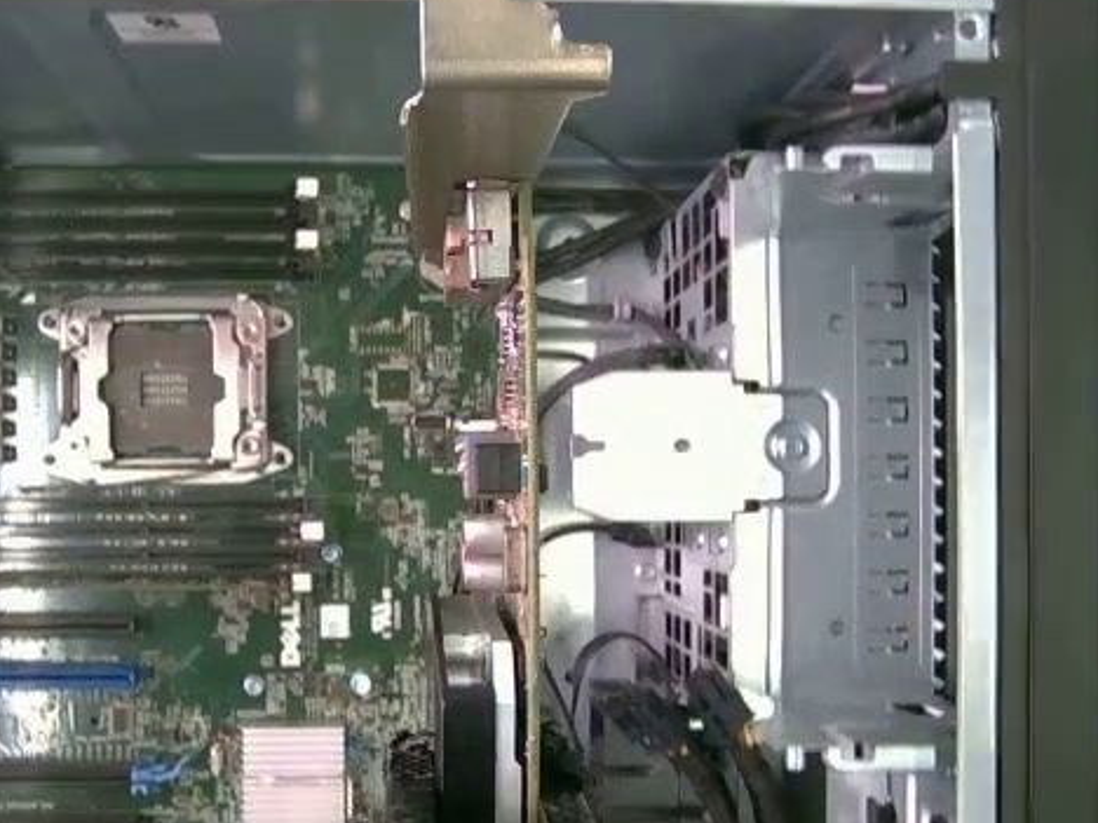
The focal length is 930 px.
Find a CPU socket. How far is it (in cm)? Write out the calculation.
Position in the image: (158, 373)
Endpoints: (62, 390), (266, 390)
Apparent size = 266 - 62 = 204 px
Actual size ≈ 8.3 cm
Distance = focal length * actual size / apparent size = 930 * 8.3 / 204 = 37.8 cm
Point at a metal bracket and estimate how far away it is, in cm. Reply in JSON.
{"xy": [503, 78], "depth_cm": 11.6}
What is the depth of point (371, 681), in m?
0.378
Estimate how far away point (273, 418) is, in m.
0.377
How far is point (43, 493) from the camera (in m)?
0.373
